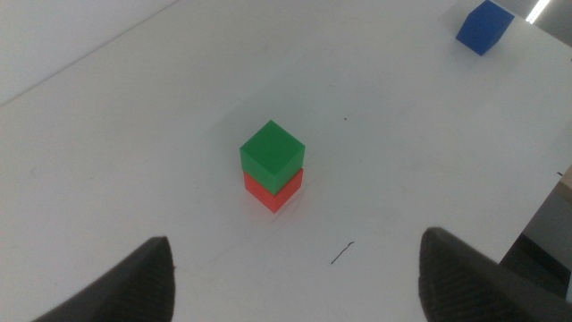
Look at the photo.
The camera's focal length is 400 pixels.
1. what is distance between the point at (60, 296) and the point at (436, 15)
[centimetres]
Roughly 67.4 cm in a straight line.
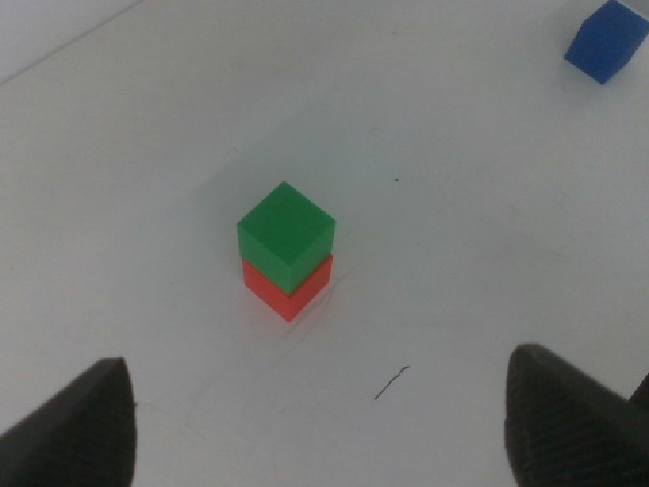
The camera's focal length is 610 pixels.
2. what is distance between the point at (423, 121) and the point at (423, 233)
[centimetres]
Roughly 13.3 cm in a straight line.
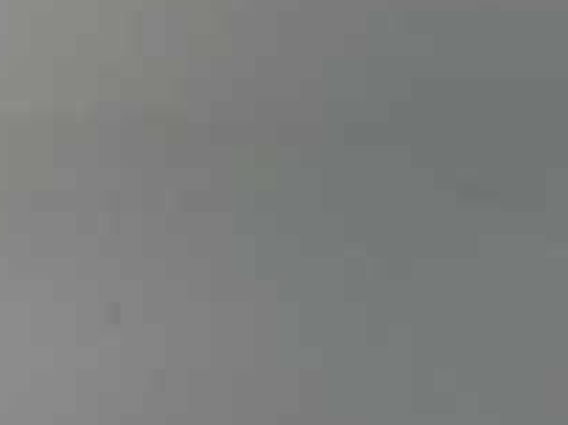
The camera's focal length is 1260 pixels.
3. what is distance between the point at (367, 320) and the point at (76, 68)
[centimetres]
Roughly 20.3 cm in a straight line.
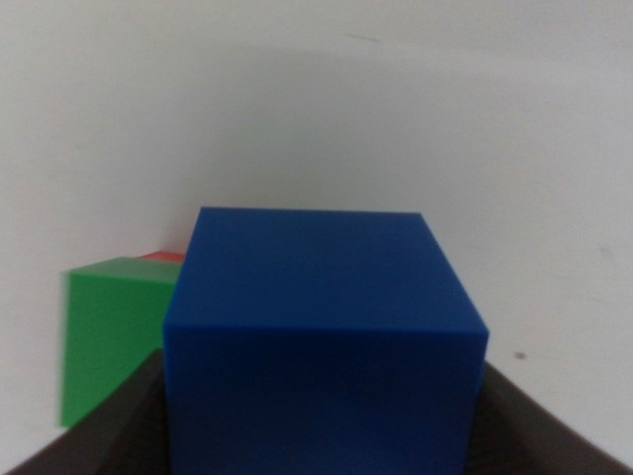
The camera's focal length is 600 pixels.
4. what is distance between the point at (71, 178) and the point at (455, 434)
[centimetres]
Roughly 22.4 cm in a straight line.
